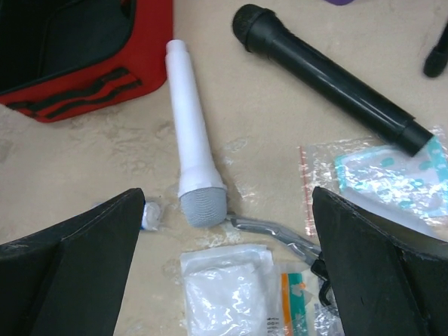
How big is the gap between the gripper tips and the black microphone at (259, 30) (m)? Just the number.
0.222
